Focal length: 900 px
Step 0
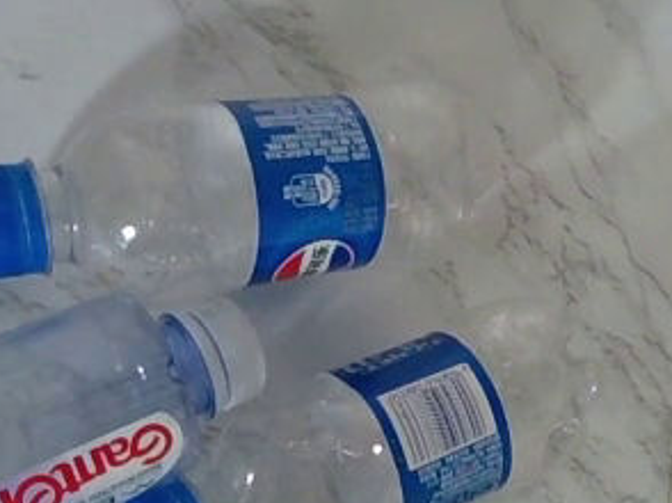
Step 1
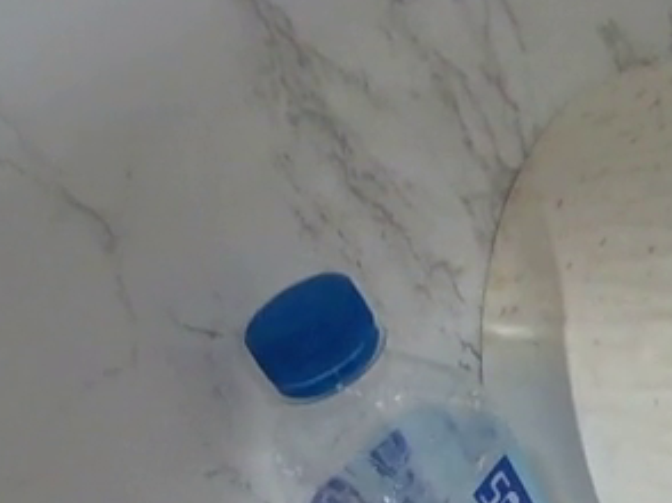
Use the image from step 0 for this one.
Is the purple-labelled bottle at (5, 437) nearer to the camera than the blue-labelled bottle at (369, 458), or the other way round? The purple-labelled bottle.
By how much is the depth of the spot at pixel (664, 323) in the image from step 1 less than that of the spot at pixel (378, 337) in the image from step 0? 0.072 m.
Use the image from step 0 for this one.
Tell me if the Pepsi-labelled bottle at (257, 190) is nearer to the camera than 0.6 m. Yep.
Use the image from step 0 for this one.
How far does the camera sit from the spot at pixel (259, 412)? 0.264 m.
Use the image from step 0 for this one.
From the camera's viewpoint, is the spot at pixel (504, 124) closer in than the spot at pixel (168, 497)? Nope.
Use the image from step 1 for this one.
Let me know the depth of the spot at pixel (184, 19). 0.247 m.
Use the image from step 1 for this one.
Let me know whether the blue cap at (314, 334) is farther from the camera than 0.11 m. Yep.
